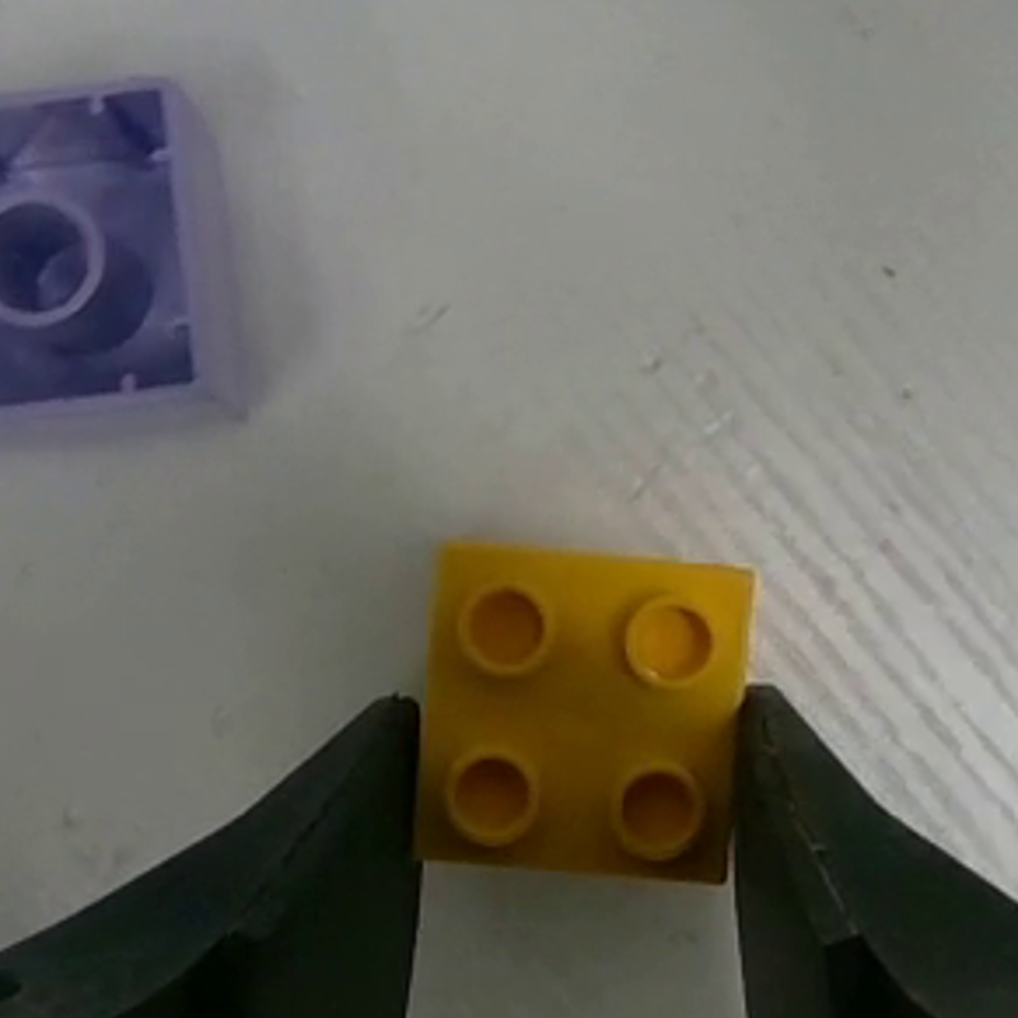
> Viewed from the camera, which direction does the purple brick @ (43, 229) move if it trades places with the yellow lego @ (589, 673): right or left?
right
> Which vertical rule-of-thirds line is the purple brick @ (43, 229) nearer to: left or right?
left
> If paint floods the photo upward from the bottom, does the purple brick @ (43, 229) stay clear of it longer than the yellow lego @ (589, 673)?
yes
